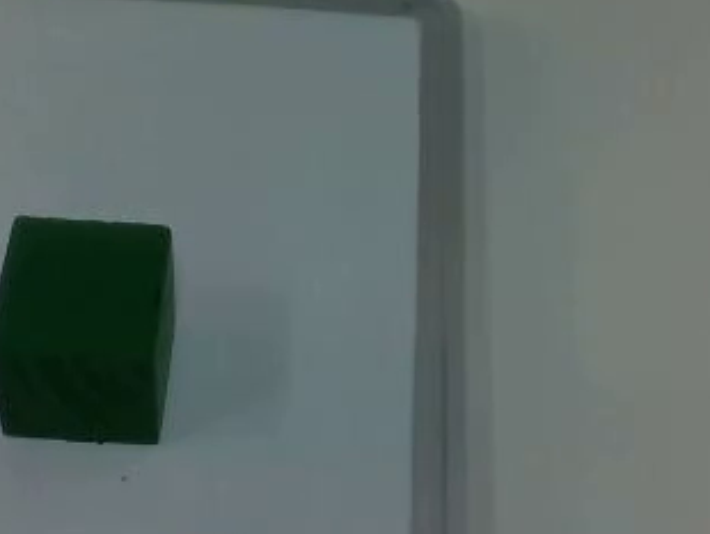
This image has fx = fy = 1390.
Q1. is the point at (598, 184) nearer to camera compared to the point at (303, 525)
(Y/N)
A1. N

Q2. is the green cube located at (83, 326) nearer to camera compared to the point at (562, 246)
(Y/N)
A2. Y

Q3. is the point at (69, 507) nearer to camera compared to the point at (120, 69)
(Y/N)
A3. Y

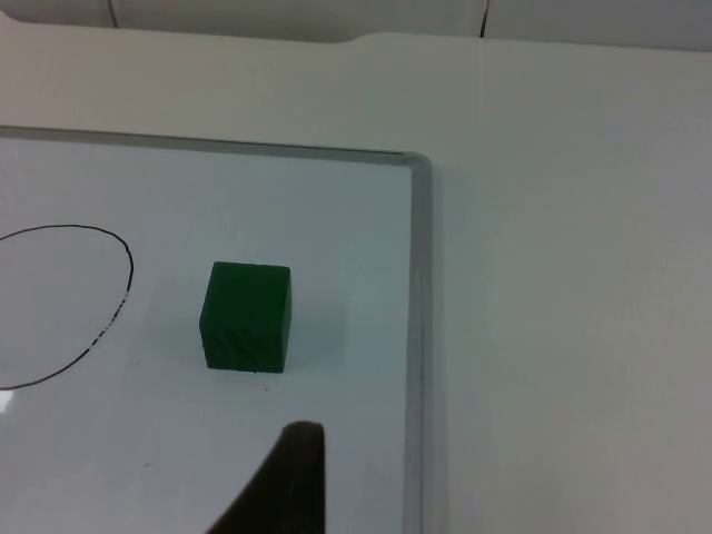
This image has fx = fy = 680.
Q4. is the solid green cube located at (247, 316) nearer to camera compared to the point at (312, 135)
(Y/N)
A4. Y

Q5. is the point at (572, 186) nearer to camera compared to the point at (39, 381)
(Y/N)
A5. N

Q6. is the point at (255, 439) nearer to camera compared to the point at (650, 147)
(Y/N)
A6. Y

